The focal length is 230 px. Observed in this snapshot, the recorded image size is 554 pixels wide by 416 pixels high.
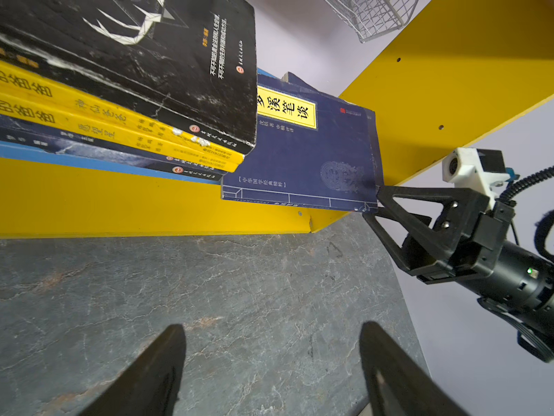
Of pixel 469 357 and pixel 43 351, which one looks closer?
pixel 43 351

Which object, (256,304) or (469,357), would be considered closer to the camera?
(256,304)

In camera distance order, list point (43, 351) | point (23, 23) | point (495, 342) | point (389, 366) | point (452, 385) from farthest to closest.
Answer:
point (452, 385) → point (495, 342) → point (43, 351) → point (23, 23) → point (389, 366)

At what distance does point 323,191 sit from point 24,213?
311 mm

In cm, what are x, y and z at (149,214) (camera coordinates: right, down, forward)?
(-16.7, 0.7, 29.8)

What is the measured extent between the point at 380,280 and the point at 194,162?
548 millimetres

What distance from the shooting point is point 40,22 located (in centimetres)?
10.3

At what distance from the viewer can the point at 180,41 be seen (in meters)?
0.15

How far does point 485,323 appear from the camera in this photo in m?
0.51

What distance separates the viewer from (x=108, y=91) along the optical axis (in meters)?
0.12

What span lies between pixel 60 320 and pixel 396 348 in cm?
28.8

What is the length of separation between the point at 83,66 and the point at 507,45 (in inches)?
16.20

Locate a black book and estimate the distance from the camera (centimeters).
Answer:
(133, 54), 12.9 centimeters

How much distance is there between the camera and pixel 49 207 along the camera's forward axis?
23.6 centimetres

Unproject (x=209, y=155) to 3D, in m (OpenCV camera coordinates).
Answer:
(-0.050, -0.036, 0.172)

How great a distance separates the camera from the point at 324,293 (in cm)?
44.5

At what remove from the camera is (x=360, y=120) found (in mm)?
336

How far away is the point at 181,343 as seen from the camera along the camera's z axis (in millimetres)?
91
